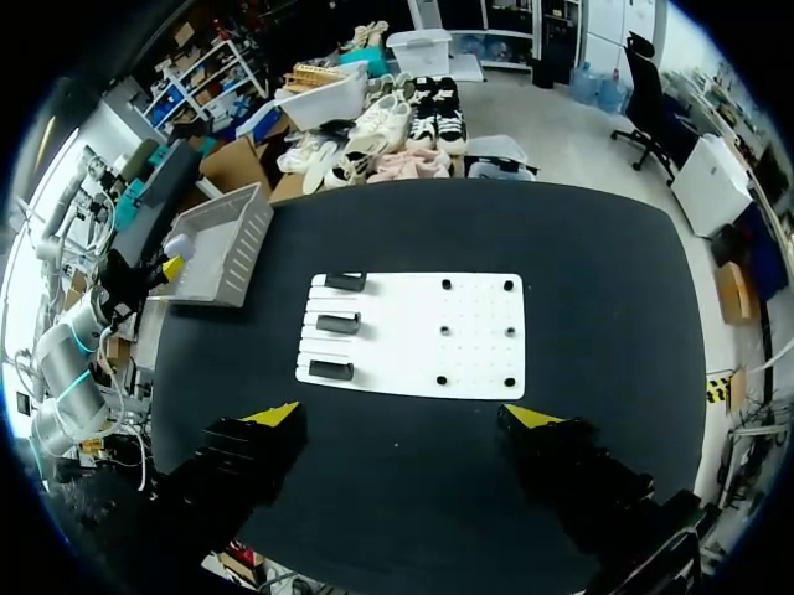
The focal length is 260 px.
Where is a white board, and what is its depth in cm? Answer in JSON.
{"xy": [426, 334], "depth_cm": 32.1}
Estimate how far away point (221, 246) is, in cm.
48.9
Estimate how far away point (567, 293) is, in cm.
30.4
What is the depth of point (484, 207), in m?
0.37
